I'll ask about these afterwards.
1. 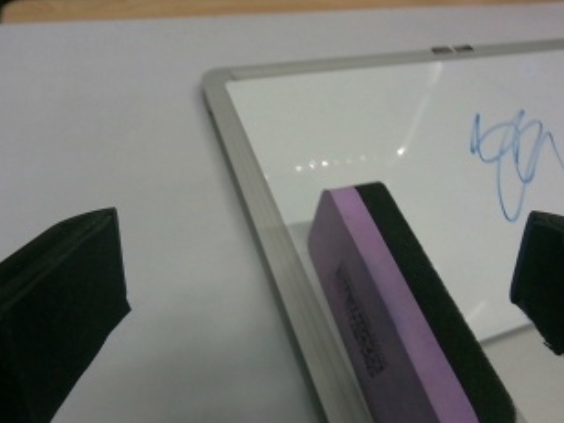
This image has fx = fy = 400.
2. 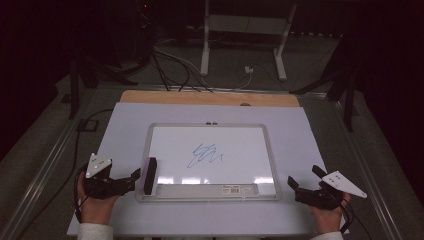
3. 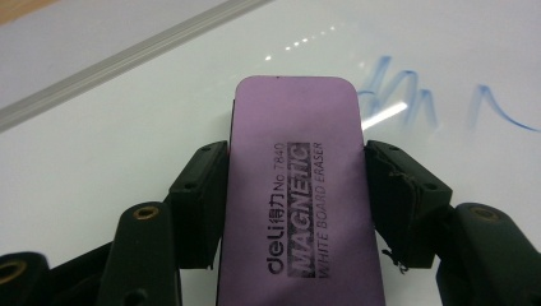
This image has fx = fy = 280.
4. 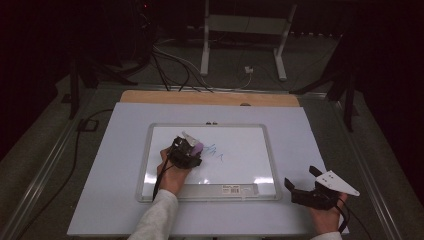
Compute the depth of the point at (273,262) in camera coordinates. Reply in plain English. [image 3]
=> The camera's distance to the point at (273,262) comes out to 7.7 centimeters.
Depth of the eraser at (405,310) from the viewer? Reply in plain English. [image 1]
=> The eraser at (405,310) has a depth from the camera of 14.3 centimeters.
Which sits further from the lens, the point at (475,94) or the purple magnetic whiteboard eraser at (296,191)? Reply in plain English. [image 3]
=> Measured from the camera, the farther of the purple magnetic whiteboard eraser at (296,191) and the point at (475,94) is the point at (475,94).
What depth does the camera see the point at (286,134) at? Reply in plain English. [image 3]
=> Looking through the camera, the point at (286,134) is about 9.4 centimeters away.
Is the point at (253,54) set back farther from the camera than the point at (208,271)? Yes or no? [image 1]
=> yes
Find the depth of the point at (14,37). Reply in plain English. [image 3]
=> The camera sees the point at (14,37) at a depth of 22.1 centimeters.
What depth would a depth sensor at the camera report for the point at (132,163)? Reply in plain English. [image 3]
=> The point at (132,163) sits 14.8 centimeters from the camera.
